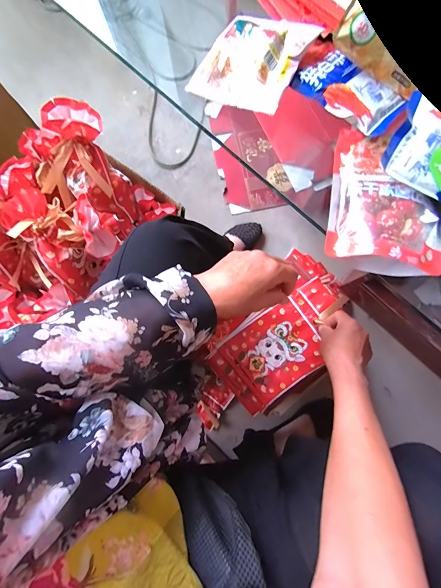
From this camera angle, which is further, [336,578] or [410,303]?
[410,303]

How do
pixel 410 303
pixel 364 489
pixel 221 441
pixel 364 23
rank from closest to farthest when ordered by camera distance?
pixel 364 489 → pixel 364 23 → pixel 410 303 → pixel 221 441

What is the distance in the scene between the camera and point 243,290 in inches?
11.81

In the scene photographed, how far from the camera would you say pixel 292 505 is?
360 mm

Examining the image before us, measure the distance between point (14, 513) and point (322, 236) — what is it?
2.622 feet

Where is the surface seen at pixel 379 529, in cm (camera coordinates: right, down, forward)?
(12.9, 19.1, 23.0)

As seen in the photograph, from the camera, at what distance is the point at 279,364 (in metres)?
0.56

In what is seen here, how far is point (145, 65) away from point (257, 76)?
83.2 centimetres

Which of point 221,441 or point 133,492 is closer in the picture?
point 133,492

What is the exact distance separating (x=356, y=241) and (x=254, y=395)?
1.235ft

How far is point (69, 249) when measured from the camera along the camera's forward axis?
1.414 ft

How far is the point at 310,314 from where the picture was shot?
54.2 centimetres

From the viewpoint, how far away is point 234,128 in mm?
860

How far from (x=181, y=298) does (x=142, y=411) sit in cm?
12.8

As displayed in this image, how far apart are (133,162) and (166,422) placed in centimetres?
78.5

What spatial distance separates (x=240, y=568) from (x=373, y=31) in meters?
0.57

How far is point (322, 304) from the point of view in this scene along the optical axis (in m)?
0.54

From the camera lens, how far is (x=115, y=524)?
257 millimetres

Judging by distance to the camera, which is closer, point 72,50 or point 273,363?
point 273,363

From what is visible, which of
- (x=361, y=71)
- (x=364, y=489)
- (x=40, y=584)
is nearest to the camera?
(x=40, y=584)

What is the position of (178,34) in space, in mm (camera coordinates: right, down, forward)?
(-190, -1180, 1290)

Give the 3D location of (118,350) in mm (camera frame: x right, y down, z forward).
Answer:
(-96, 54, 269)

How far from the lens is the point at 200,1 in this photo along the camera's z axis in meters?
1.18
